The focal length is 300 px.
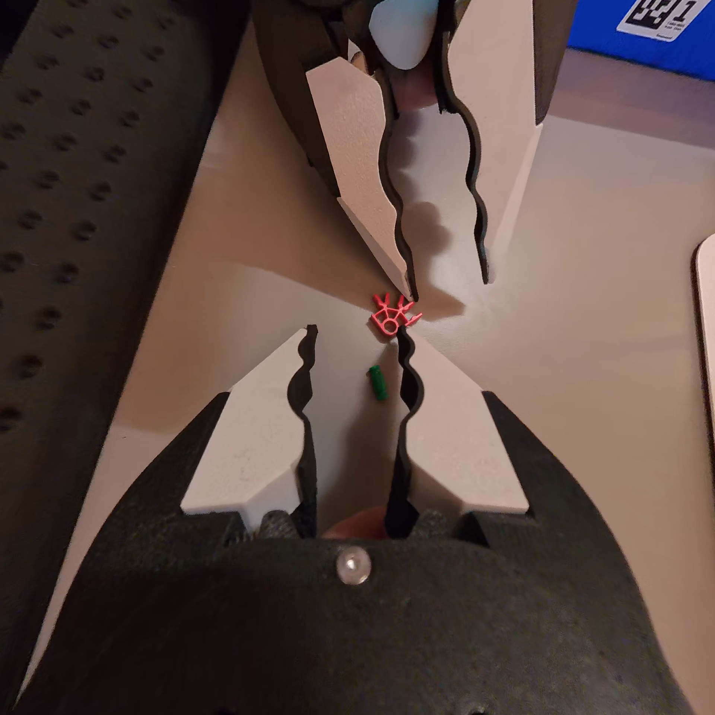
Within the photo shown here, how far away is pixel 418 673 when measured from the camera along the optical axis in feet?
0.128

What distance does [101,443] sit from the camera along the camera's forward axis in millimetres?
138

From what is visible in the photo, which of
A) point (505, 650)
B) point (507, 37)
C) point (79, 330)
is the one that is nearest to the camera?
point (505, 650)

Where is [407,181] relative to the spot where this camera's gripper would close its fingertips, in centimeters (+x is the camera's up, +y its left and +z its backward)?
(9.2, -3.0, -3.0)

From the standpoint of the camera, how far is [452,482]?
0.067m

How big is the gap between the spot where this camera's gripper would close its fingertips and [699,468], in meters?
0.198

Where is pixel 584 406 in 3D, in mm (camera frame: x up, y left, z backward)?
(-27, -123, -163)

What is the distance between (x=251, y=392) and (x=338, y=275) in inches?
3.80

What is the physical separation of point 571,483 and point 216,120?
9.56 inches

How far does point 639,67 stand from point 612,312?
0.642 feet

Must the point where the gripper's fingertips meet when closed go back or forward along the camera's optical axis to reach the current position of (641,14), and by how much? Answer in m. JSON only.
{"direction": "forward", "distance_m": 0.039}

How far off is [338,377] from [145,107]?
6.73 inches

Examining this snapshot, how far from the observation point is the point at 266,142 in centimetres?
17.9

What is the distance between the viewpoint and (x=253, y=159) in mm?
176

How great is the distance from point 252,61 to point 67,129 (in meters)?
0.116

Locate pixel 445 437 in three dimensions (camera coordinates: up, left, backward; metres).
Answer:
(-0.020, -0.023, -0.077)

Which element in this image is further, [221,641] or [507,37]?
[507,37]

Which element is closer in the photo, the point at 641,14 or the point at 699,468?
the point at 699,468

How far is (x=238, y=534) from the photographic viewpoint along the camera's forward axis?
60mm

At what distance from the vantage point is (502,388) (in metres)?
0.161

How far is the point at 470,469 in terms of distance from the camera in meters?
0.069

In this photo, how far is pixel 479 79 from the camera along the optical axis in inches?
3.86

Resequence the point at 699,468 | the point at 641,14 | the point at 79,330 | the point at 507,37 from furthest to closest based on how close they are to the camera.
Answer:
the point at 641,14, the point at 699,468, the point at 79,330, the point at 507,37

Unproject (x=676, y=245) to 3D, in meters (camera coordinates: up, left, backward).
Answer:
(0.070, -0.201, -0.189)

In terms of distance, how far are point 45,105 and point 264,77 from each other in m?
0.116

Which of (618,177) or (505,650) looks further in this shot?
(618,177)

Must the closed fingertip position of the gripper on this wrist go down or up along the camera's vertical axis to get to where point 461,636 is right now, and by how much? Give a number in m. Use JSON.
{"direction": "down", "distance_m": 0.054}
